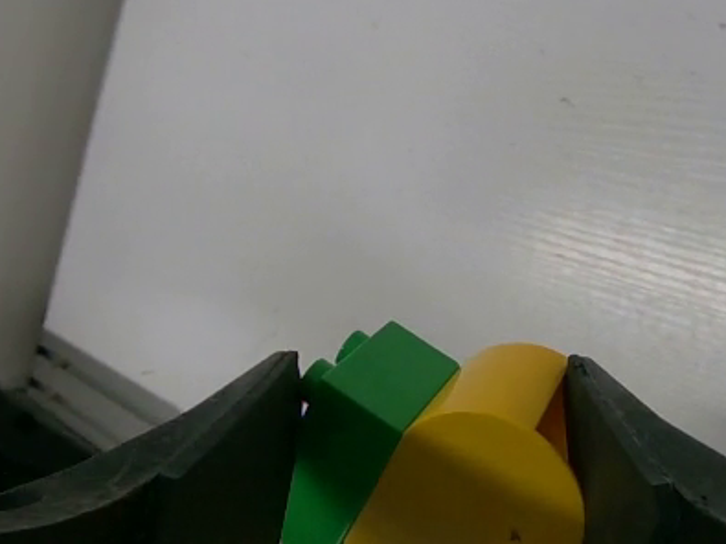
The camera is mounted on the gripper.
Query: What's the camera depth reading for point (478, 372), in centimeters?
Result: Looks like 14.7 cm.
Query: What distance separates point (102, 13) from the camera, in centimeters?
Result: Roughly 67.8 cm.
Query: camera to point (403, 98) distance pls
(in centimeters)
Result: Approximately 41.3 cm.
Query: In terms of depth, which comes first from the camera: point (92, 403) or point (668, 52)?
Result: Point (668, 52) is the nearer one.
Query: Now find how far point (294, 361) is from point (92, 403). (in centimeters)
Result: About 50.2 cm apart.
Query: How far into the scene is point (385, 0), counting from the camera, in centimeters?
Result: 43.2 cm or so.
